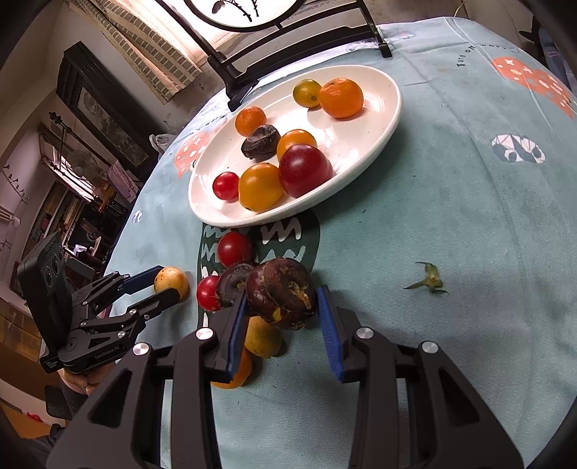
**How far is the spot at pixel (250,162) from the dark brown fruit at (283,298)?
(1) 188 mm
(2) 351 mm**
1

**Compare the depth of the dark brown fruit at (283,298) and the spot at pixel (149,266). Which is farther?
(1) the dark brown fruit at (283,298)
(2) the spot at pixel (149,266)**
2

**Which is more close to camera, the green fruit stem at (427,280) or the spot at pixel (348,100)?
(1) the green fruit stem at (427,280)
(2) the spot at pixel (348,100)**
1

**So how far is the spot at pixel (348,100) from the green fruit stem at (427,280)?
(1) 173 mm
(2) 63 mm
(3) 104 mm**
1

**Using depth, how far is the spot at pixel (149,266) from the spot at pixel (228,298)?
(1) 447 mm
(2) 109 mm
(3) 220 mm
(4) 54 mm**
3

**At what distance from the camera does the spot at pixel (270,276) appear?
(1) 60 mm
(2) 112 mm
(3) 208 mm
(4) 386 mm**
2

**At what distance from the camera does the spot at pixel (228,298) appear?
(1) 34 mm
(2) 55 mm
(3) 89 mm
(4) 144 mm**
4

